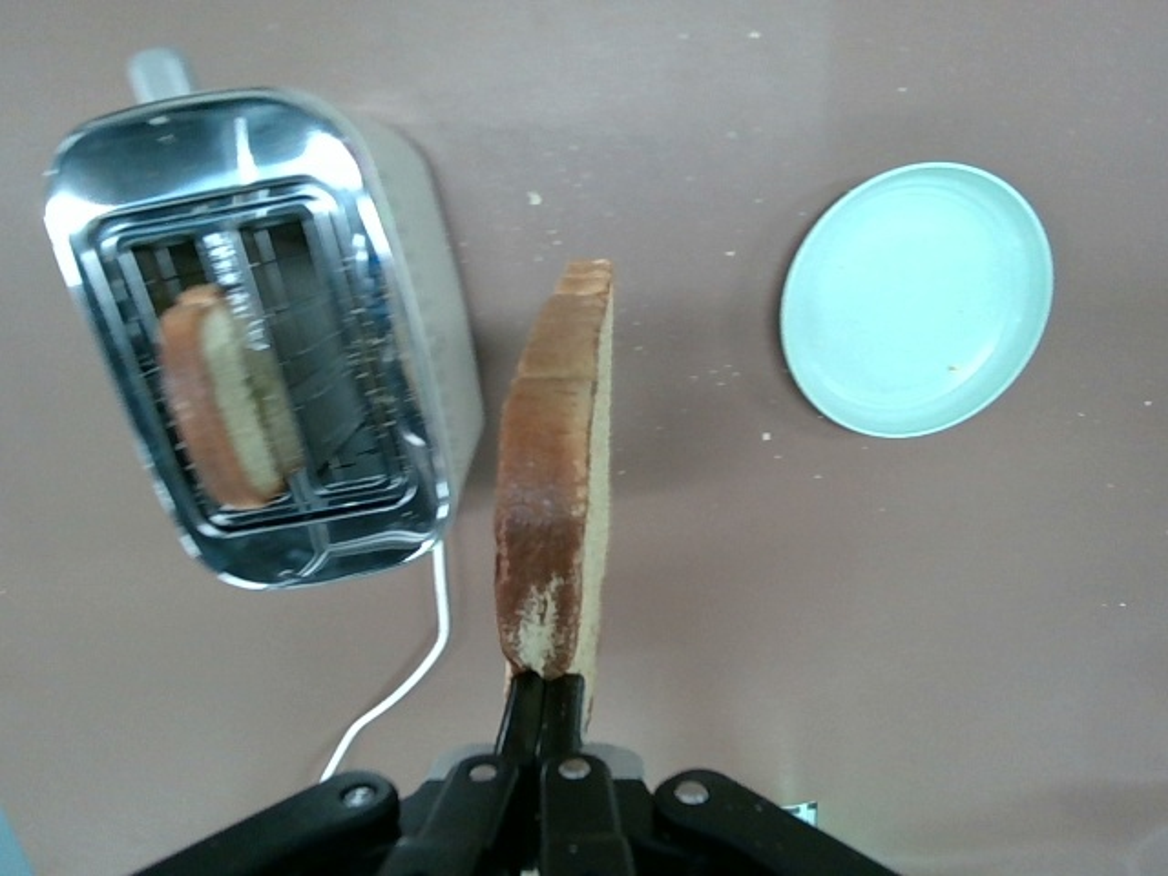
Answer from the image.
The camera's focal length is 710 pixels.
### Which sits further from the lens, the blue plate or the bread @ (229, 406)?
The blue plate.

### What's the overall length of the bread @ (229, 406)? Answer in centimetres. Roughly is fine. Write numbers in words.
Eleven centimetres.

### Let's figure out how wide the blue plate is. Answer in centimetres. Roughly is fine. Write numbers in words.
Twenty centimetres.

